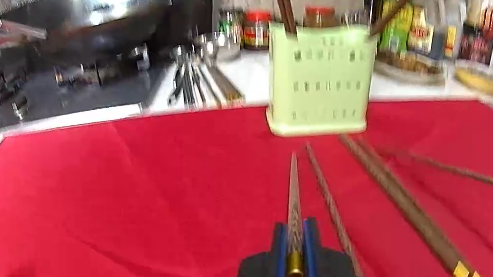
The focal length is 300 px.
Question: Width across the green perforated utensil holder, please. Report lengths in centimetres.
Answer: The green perforated utensil holder: about 13.6 cm.

Question: distance camera the green perforated utensil holder
Report lengths in centimetres.
Answer: It's about 37.2 cm away.

Question: How far is the green perforated utensil holder at (x=320, y=72) from the red cloth at (x=95, y=220) (centimetres)?
Answer: Close to 31.4 cm.

Question: How far from the camera would you say the brown chopstick at (x=345, y=240) is (centimetres)?
Answer: Estimated at 25.1 cm.

